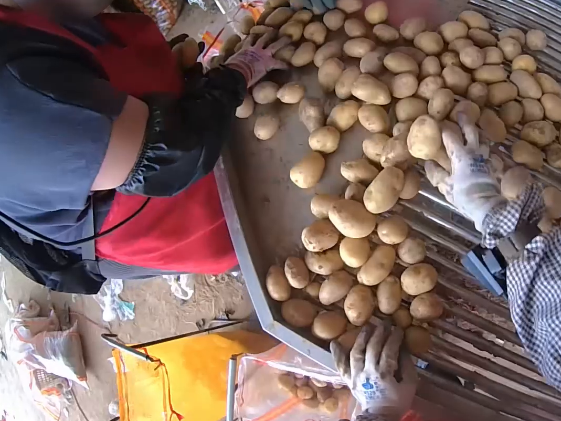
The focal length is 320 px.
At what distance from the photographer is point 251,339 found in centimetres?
112.0

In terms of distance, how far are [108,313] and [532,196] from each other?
2.034 metres

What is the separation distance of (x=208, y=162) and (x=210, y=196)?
259 millimetres

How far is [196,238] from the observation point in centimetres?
65.0

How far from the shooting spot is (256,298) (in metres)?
0.512

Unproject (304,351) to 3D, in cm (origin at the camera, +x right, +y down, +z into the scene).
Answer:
(3.0, 21.9, 47.0)

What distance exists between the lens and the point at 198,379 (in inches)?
41.19

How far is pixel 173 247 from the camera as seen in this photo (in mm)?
596

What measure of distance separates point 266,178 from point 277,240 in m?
0.118

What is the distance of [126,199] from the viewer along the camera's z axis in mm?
453

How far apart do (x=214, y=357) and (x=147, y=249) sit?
0.697 meters

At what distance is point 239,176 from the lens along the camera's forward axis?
616 mm

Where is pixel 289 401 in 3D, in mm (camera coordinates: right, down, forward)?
(-4, 585, 877)

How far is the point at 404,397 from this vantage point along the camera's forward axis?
14.71 inches

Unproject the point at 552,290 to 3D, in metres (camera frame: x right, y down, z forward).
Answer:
(0.270, 0.080, 0.231)

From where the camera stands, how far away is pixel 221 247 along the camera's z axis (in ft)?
2.417
